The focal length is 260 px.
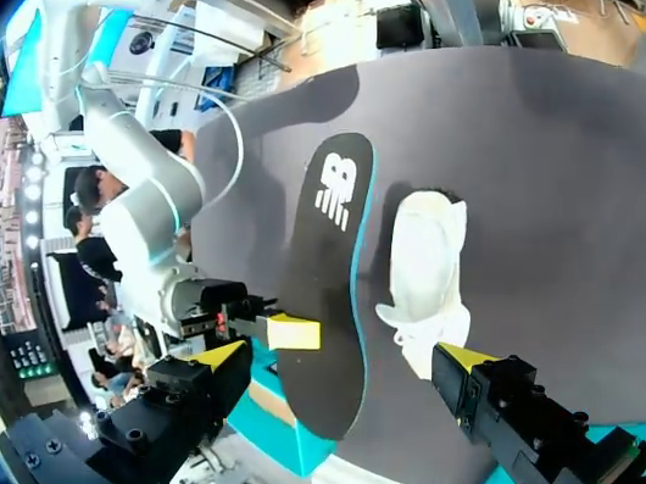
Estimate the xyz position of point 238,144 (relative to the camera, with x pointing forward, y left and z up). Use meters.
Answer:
(0.656, 0.238, 0.270)

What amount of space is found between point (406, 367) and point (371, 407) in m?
0.146

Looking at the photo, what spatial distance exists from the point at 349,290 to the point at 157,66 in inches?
93.02

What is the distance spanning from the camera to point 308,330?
186 mm

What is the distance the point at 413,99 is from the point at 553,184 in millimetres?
262

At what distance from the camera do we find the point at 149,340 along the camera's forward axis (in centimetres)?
161.3

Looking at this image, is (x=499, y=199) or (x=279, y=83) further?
(x=279, y=83)

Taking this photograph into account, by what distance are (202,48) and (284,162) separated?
174.2 centimetres

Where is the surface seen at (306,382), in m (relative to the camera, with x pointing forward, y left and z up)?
(0.194, 0.016, -0.117)

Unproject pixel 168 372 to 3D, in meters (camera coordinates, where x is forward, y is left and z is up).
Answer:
(0.065, 0.051, -0.042)

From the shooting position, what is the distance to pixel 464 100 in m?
0.314

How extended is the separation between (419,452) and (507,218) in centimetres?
50.9

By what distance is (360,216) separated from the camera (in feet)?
0.571

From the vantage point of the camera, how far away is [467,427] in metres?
0.061

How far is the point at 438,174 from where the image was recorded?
0.357 meters

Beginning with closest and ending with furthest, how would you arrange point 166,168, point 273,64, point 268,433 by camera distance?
point 166,168, point 268,433, point 273,64

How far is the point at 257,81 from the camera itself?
1.769 m

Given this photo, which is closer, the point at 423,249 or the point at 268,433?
the point at 423,249

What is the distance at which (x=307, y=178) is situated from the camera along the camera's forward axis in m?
0.205

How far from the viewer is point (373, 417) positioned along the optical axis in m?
0.461

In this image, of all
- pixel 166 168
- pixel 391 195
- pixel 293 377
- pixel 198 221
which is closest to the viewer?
pixel 293 377

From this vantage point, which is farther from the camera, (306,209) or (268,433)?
(268,433)

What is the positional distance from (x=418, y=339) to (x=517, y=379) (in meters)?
0.273
